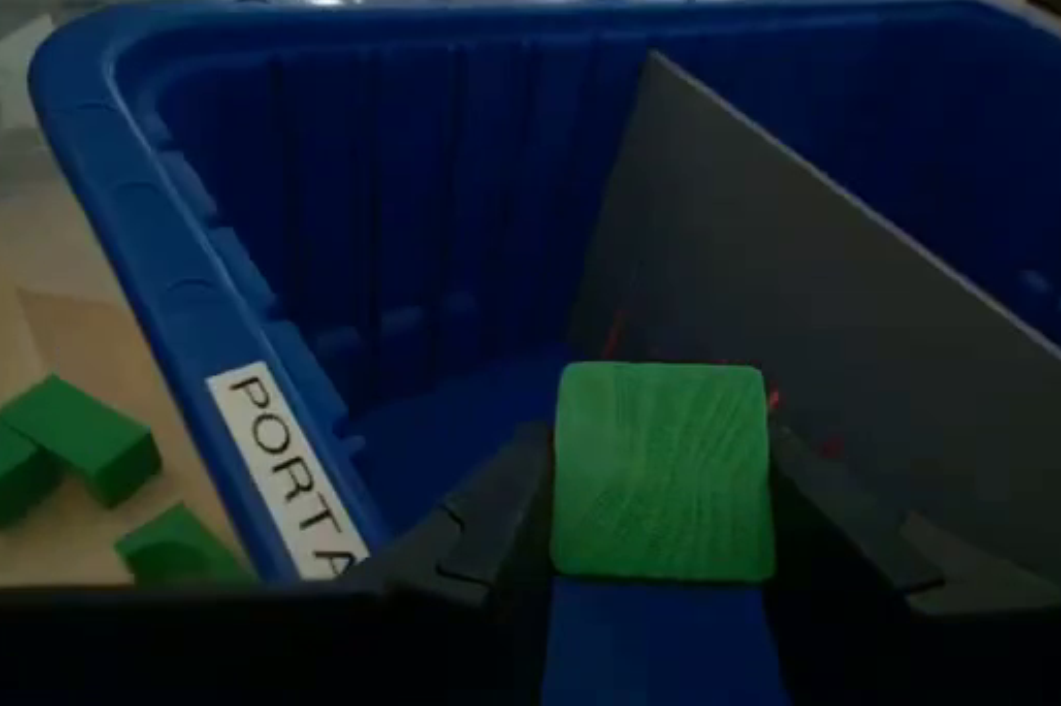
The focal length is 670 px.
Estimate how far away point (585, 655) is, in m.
0.292
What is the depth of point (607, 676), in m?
0.290
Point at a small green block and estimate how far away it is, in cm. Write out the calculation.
Location: (73, 426)
Endpoints: (30, 388), (143, 481)
Span in the image = √((143 - 30)² + (481 - 388)²) = 146 px
True span ≈ 6.5 cm
Distance = focal length × true span / span in the image = 670 × 6.5 / 146 = 29.8 cm
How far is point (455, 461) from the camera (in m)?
0.345
